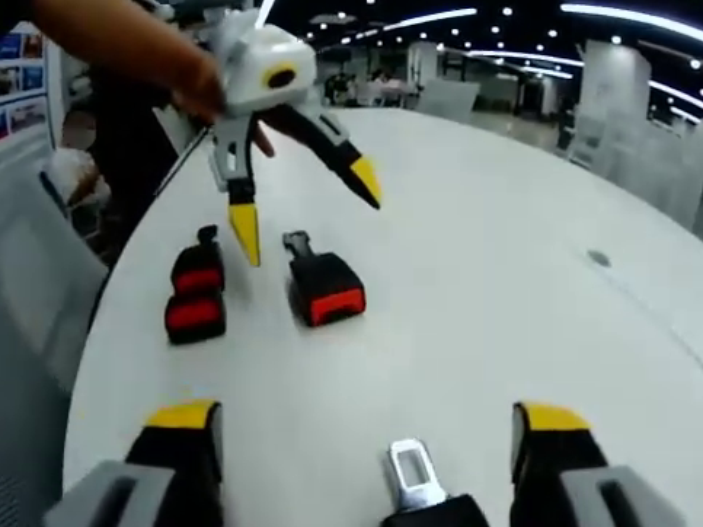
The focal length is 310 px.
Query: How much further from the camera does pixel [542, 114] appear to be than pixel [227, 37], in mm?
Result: 4395 millimeters
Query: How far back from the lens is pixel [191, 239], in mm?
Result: 368 millimeters
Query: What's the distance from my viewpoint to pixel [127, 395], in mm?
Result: 174 millimeters
